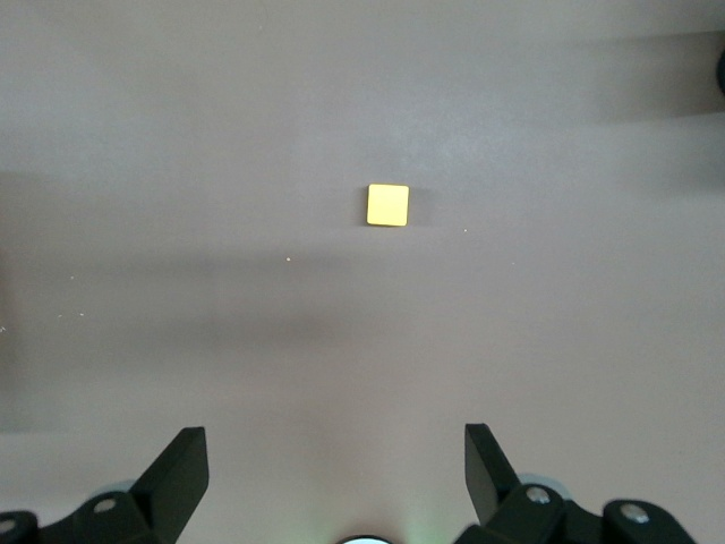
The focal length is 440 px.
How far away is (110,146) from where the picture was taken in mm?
585

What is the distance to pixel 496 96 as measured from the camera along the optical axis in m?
0.563

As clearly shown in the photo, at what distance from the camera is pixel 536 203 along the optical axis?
0.587 m

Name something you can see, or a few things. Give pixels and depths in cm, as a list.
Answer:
- block (387, 204): 56.1 cm

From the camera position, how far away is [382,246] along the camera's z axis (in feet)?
1.980

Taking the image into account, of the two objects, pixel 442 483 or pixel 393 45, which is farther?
pixel 442 483

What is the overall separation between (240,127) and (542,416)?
591 millimetres

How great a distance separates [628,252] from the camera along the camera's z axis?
0.596 metres

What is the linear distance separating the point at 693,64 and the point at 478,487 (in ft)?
2.142

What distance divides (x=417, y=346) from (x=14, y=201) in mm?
598

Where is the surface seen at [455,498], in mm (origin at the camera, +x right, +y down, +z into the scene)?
(140, 346, 672)

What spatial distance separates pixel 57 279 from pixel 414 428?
0.561 meters

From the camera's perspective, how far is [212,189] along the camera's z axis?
594mm

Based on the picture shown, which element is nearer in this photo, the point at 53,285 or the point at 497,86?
the point at 497,86

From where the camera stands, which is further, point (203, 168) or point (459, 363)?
point (459, 363)

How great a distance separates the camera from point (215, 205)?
59.8cm

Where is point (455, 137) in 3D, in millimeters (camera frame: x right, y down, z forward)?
(119, -179, 575)

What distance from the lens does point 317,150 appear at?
58.2cm
